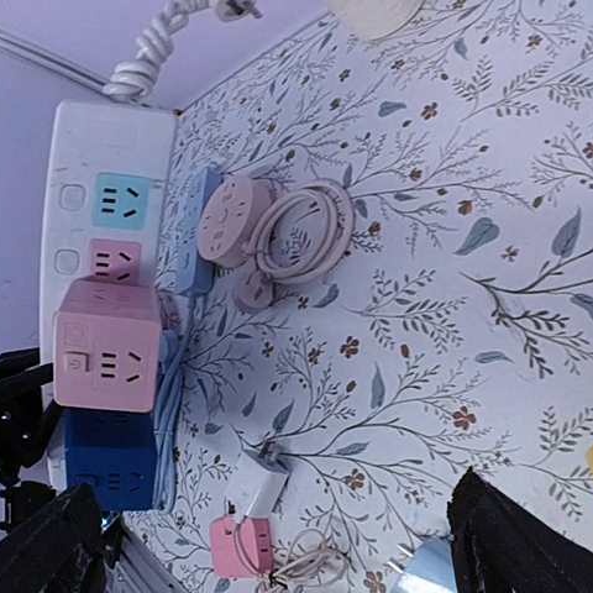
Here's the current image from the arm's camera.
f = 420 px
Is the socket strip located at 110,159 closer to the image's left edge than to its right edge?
Yes.

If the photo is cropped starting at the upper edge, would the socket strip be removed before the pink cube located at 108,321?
Yes.

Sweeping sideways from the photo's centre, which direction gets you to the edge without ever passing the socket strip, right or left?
Right.

